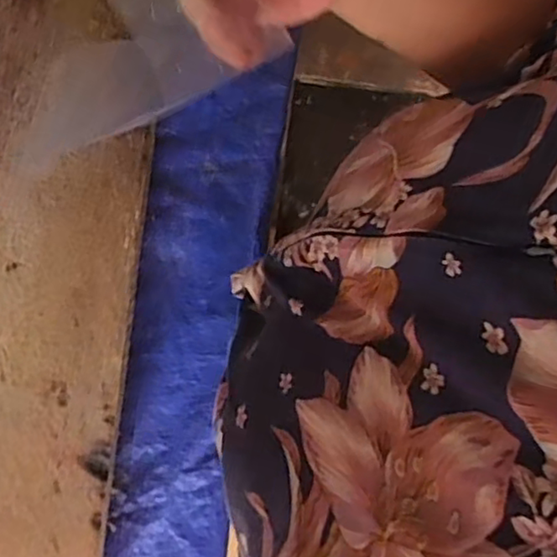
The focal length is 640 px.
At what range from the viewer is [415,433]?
25.2 cm

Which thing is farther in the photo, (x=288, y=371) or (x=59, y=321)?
(x=59, y=321)

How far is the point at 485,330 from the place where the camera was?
0.820 feet

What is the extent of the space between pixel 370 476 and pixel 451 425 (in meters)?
0.036

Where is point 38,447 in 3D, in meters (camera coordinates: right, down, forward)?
(-0.163, 0.112, 0.448)

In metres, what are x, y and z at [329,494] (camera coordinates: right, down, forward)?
(0.019, 0.082, 0.267)

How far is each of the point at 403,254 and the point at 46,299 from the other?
0.291m

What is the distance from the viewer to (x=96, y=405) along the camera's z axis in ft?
1.486

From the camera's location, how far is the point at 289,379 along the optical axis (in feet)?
0.989

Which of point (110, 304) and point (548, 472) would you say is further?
point (110, 304)

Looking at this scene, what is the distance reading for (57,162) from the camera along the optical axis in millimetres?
482

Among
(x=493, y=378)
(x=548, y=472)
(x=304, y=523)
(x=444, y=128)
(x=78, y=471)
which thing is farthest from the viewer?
(x=78, y=471)

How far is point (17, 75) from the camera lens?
0.492 meters

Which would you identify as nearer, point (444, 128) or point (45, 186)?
point (444, 128)

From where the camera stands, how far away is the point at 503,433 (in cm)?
22.8

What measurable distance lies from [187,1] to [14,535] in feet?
1.181

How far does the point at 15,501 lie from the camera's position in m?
0.442

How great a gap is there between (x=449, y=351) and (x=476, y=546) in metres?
0.069

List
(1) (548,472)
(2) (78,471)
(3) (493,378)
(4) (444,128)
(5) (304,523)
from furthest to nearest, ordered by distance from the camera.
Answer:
1. (2) (78,471)
2. (4) (444,128)
3. (5) (304,523)
4. (3) (493,378)
5. (1) (548,472)

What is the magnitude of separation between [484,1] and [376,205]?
15.6 centimetres

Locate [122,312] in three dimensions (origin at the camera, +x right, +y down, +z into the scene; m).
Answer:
(-0.113, 0.023, 0.470)

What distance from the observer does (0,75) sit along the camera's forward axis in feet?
1.615

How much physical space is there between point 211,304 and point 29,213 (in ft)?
0.503
